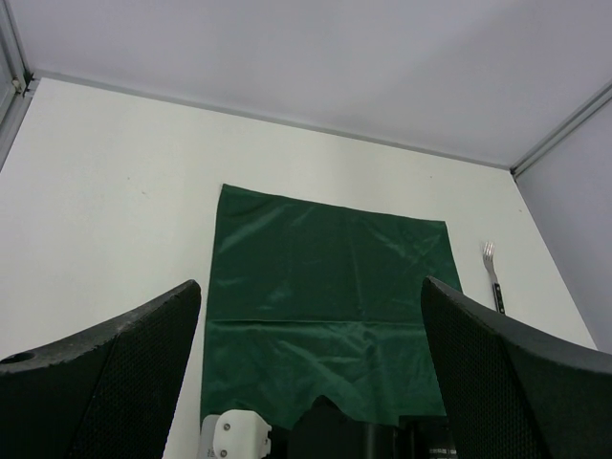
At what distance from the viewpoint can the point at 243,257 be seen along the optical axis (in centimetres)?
60.2

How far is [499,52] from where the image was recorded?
0.746 m

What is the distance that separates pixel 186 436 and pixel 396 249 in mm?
469

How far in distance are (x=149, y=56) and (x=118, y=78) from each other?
8.3 centimetres

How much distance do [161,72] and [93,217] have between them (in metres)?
0.325

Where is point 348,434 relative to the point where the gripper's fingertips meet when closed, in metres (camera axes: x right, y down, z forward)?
(0.029, 0.131, 0.125)

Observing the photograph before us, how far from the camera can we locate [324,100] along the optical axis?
80.8cm

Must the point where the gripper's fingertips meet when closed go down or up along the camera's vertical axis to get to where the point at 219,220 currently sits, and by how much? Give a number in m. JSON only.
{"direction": "up", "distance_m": 0.037}

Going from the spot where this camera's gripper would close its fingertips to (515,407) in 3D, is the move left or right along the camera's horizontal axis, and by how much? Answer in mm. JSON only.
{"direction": "right", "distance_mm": 45}

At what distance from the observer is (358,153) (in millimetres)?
836

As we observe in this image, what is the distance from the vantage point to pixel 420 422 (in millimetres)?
317

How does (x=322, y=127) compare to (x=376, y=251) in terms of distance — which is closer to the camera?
(x=376, y=251)

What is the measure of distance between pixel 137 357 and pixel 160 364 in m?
0.015

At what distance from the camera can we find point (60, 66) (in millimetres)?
675

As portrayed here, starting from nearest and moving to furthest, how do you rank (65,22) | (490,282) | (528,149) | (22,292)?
(22,292), (65,22), (490,282), (528,149)

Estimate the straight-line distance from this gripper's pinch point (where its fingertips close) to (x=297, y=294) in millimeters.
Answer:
460

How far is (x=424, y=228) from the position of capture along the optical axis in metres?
0.780

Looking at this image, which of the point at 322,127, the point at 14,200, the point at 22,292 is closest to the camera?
the point at 22,292

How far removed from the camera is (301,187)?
0.723m

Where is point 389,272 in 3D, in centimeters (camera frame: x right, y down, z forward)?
(14.4, 7.4, 68.9)

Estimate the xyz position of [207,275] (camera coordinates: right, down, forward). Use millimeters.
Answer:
(-157, 67, 565)

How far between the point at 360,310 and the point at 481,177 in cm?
55.7

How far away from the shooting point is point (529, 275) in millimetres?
824

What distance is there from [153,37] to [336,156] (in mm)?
405

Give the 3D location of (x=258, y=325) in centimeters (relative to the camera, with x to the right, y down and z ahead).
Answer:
(-7.8, 13.9, 55.3)

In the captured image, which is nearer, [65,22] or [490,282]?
[65,22]

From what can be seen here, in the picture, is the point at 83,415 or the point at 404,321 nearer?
the point at 83,415
